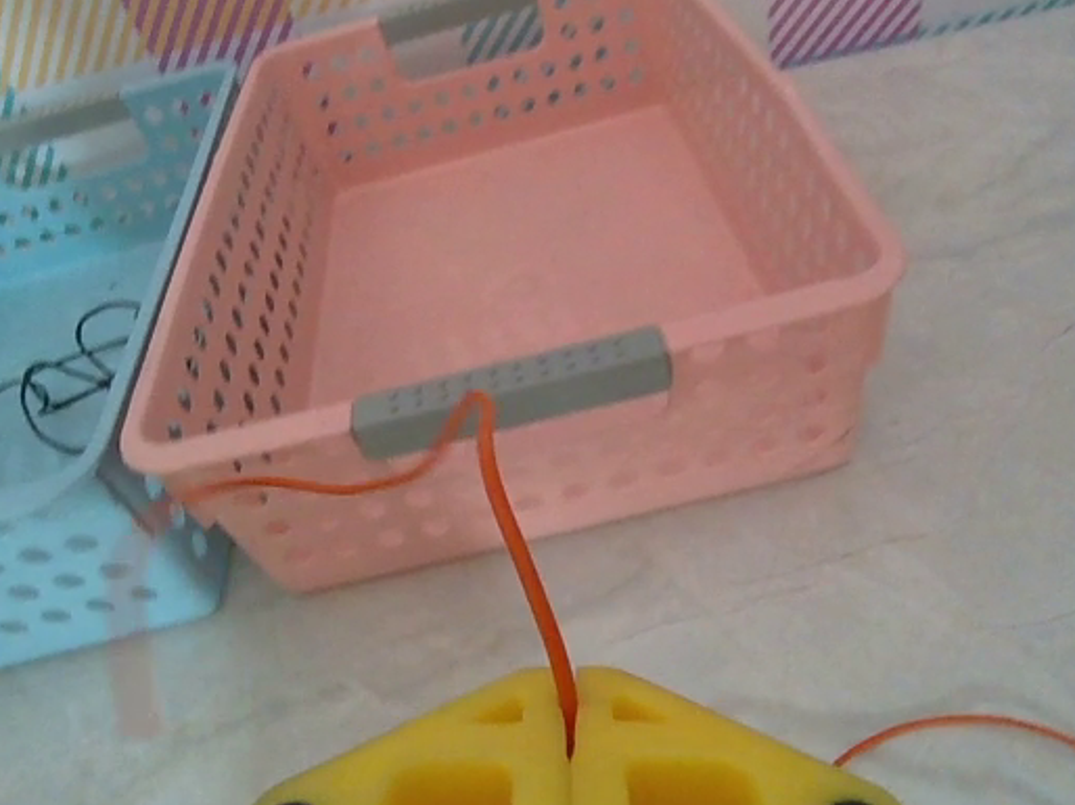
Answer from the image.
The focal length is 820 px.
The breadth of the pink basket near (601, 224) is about 210 mm.
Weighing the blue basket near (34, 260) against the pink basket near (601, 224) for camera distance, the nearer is the pink basket.
